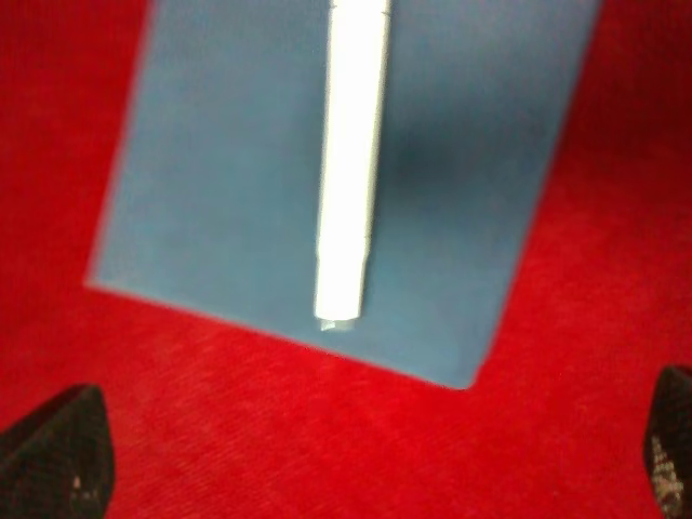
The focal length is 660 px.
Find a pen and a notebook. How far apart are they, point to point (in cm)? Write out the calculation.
Pen: pixel (351, 162), depth ≈ 24.4 cm
Notebook: pixel (216, 195), depth ≈ 25.1 cm
Difference in the image plane ≈ 5.3 cm
Depth difference = 25.1 - 24.4 = 0.7 cm
Straight-line distance = √(difference in the image plane² + depth difference²) = √(5.3² + 0.7²) = 5.3 cm
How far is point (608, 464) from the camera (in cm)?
28.7
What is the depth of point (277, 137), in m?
0.248
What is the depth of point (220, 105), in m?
0.246
